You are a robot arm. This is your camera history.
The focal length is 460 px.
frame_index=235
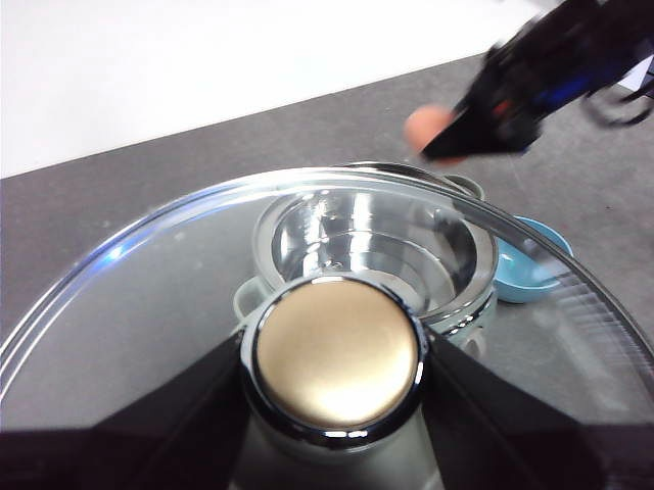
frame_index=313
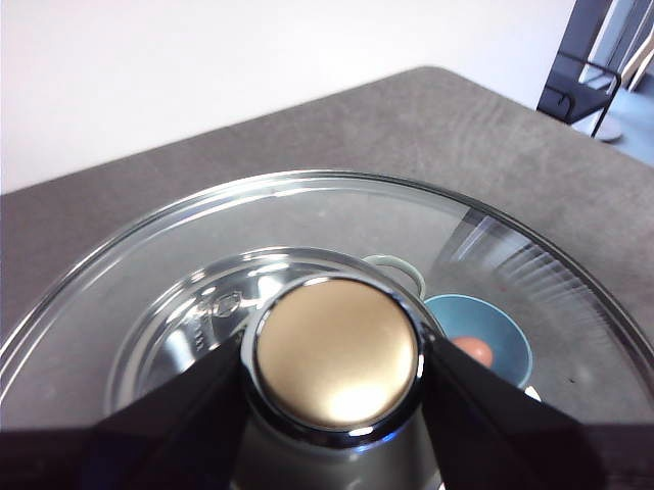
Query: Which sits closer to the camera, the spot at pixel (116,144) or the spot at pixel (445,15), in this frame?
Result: It looks like the spot at pixel (116,144) is nearer.
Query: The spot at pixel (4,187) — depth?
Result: Estimated at 640 mm.
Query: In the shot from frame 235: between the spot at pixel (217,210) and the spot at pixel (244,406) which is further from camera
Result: The spot at pixel (217,210) lies farther out.
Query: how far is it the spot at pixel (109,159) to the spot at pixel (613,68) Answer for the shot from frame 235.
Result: I'd say 742 mm.
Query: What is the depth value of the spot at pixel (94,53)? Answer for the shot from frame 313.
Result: Estimated at 614 mm.
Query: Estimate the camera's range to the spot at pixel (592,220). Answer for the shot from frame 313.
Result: It's 681 mm away.
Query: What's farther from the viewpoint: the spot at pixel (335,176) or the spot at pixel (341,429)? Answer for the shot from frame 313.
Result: The spot at pixel (335,176) is more distant.
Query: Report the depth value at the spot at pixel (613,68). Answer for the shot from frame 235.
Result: Estimated at 314 mm.
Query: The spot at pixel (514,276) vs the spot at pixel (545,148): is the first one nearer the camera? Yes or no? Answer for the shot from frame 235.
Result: Yes.
